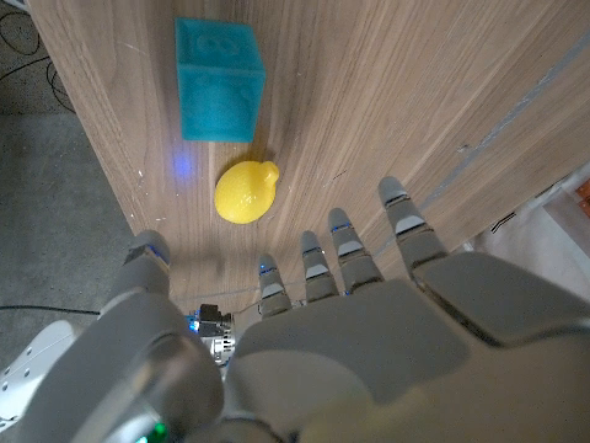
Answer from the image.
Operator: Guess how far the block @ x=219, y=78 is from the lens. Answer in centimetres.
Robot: 17.0 centimetres.
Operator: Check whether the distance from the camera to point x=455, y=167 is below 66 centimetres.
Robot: Yes.
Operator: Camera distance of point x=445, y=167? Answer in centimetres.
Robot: 42.9 centimetres.
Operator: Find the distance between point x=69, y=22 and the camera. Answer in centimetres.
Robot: 16.5 centimetres.
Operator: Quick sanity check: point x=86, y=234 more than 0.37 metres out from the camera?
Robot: Yes.
